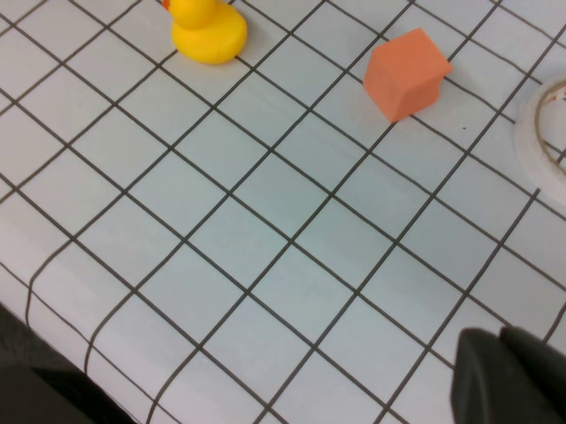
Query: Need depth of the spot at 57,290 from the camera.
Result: 0.299 m.
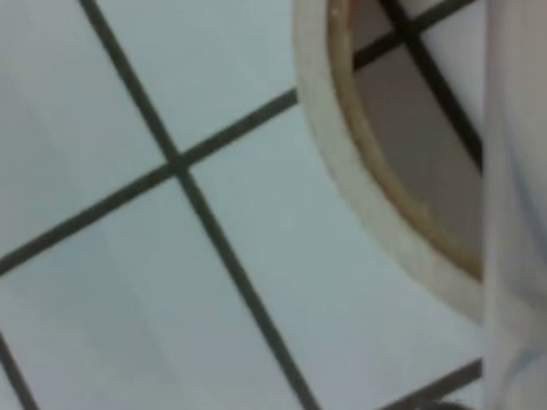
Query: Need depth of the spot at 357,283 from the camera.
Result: 0.159 m.
